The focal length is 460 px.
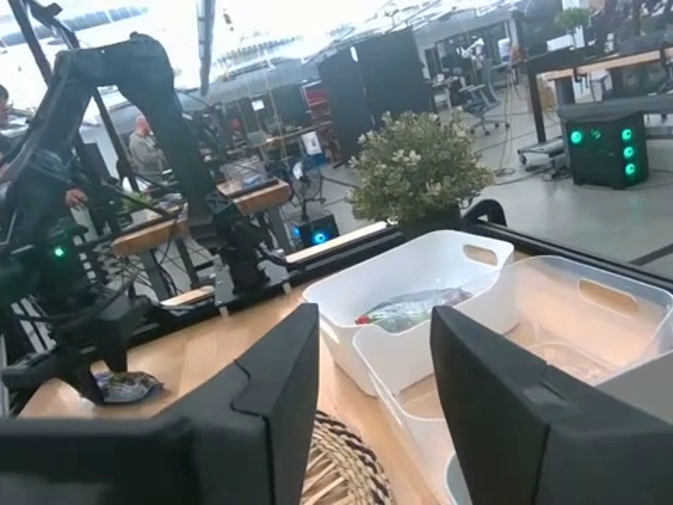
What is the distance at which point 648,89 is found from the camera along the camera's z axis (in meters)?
3.225

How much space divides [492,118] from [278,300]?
4.934 metres

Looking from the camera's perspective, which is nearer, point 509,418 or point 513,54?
point 509,418

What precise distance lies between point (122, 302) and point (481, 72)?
16.855 ft

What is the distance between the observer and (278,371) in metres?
0.070

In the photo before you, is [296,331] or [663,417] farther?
[663,417]

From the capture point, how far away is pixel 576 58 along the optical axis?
3712mm

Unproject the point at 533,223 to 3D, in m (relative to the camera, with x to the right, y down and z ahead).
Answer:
(1.363, -0.200, 3.114)

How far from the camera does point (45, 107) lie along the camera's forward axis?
1.717 ft

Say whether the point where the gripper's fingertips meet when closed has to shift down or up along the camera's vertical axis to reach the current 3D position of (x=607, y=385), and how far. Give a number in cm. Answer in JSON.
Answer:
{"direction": "down", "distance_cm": 5.4}

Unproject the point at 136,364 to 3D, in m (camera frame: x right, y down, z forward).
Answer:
(-0.288, 0.161, 0.653)

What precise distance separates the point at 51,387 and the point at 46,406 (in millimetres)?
67

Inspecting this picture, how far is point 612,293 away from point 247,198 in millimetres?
1636

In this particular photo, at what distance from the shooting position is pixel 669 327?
0.319 m

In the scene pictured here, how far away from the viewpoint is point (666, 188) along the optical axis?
2.975 meters

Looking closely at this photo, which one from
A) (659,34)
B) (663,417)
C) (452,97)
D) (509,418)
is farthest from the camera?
(452,97)

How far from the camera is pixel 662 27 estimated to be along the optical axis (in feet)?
10.344

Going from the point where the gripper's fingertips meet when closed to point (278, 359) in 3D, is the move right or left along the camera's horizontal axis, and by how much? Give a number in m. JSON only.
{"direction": "left", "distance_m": 0.021}

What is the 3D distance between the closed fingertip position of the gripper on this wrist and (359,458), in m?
0.271

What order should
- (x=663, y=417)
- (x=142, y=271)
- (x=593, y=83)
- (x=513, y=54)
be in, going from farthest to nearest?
(x=513, y=54)
(x=593, y=83)
(x=142, y=271)
(x=663, y=417)

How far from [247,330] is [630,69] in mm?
3791

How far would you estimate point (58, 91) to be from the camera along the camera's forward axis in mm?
528

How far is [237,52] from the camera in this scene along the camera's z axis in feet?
14.908

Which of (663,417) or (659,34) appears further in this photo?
(659,34)

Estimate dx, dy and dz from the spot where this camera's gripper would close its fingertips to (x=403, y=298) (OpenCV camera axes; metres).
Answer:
(0.066, 0.035, 0.416)

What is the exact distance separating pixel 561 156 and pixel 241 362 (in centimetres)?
456.6

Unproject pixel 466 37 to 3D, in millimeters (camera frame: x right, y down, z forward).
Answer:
(1389, -2306, 4800)
